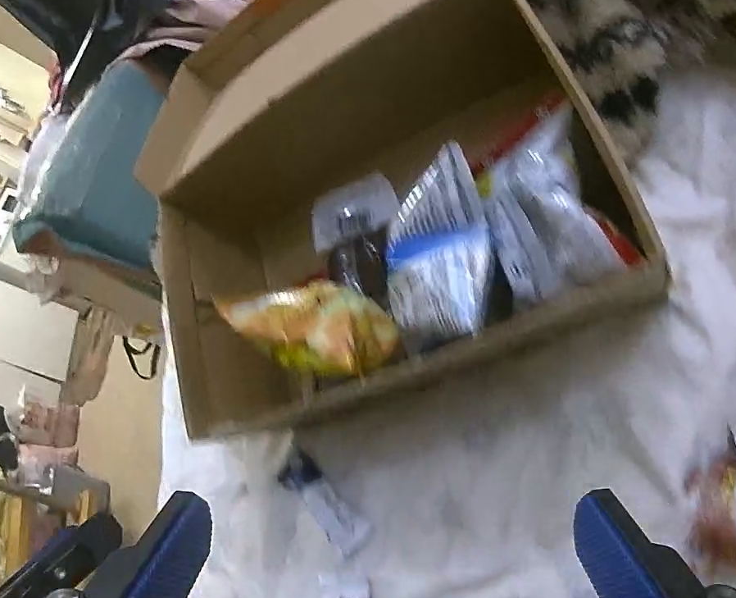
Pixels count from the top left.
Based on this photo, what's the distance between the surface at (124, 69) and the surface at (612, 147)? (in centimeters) 88.3 cm.
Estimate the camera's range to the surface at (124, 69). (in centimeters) 77.7 cm.
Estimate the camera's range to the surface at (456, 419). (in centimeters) 28.4 cm.
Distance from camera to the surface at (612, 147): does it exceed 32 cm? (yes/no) No.
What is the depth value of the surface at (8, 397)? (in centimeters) 201.6 cm.
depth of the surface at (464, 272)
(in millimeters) 231 mm.
